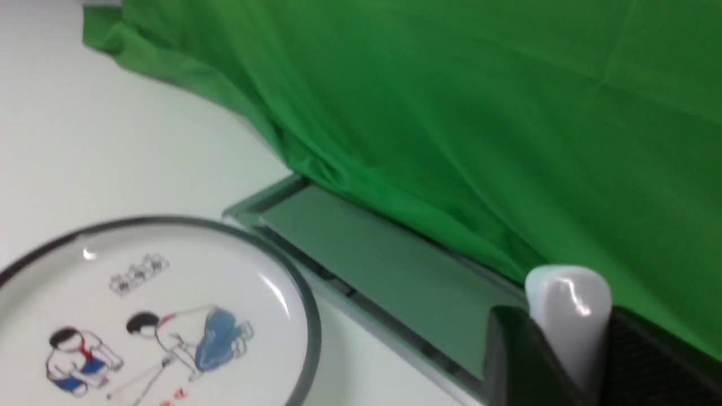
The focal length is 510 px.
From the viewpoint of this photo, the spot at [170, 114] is 48.9cm away.
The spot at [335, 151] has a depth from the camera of 45.1cm.
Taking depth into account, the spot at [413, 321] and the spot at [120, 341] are 17.9cm apart.
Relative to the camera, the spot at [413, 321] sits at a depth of 34.6cm.
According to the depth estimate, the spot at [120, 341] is 29.6cm from the camera.
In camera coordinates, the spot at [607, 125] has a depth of 31.6cm.
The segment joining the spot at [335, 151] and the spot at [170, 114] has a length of 17.0cm.
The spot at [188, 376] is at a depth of 28.7cm.
